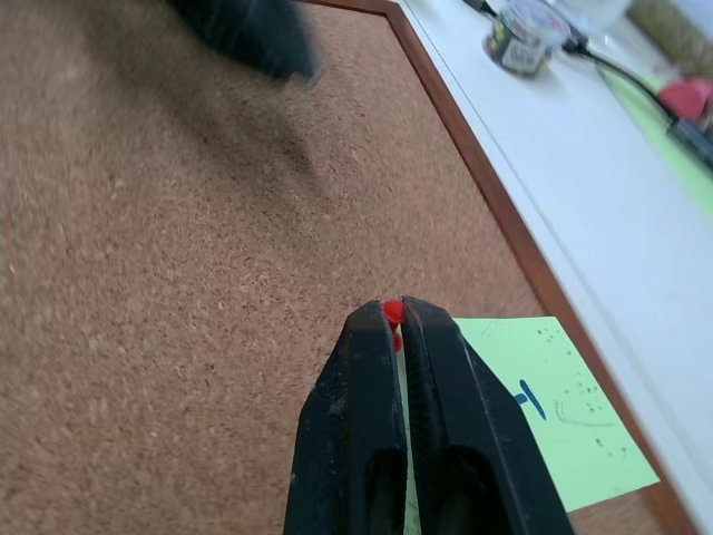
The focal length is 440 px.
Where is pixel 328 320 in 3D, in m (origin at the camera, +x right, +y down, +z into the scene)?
(-0.009, 0.020, 0.170)

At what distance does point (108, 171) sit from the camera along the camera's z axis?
0.17m

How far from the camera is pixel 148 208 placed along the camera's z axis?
0.17 meters

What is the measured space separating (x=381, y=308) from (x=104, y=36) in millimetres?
209

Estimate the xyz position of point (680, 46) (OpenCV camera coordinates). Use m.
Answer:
(0.418, -0.283, 0.546)

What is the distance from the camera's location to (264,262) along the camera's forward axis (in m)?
0.17

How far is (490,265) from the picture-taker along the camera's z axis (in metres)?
0.22

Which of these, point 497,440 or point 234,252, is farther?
point 234,252

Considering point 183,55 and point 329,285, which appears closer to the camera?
point 329,285

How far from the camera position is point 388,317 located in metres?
0.09

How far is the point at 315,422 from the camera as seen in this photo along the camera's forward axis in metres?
0.07

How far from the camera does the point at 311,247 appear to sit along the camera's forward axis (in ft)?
0.61

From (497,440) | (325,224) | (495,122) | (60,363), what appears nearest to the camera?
(497,440)

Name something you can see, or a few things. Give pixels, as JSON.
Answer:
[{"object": "red pushpin", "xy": [390, 311]}]

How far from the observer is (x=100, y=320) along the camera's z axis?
0.14m

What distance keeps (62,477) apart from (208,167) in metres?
0.12

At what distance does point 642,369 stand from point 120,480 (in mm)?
262

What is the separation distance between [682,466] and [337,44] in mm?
307
